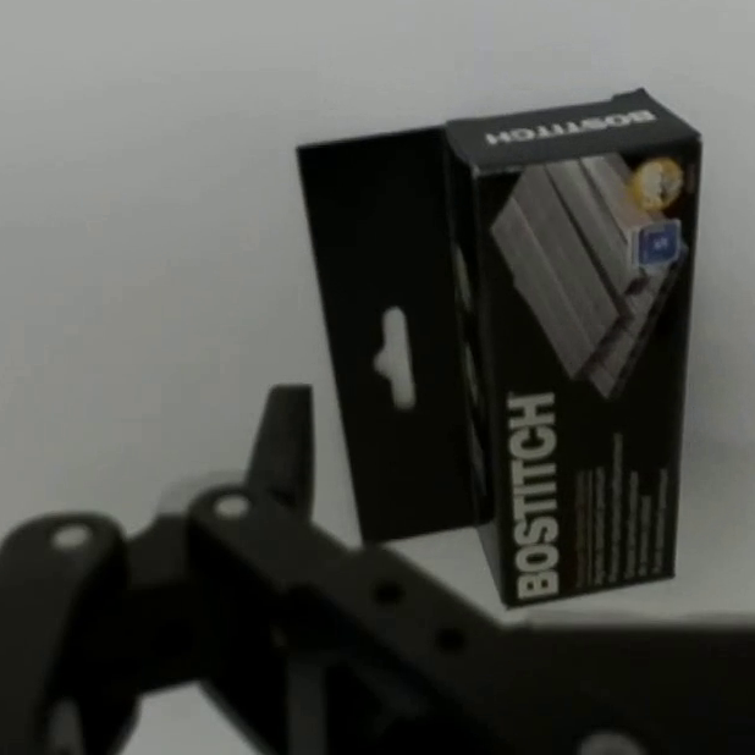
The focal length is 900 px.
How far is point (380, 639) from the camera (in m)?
0.084
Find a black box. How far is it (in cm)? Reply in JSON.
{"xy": [503, 225], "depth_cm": 16.5}
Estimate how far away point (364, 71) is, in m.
0.173
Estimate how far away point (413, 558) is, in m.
0.235
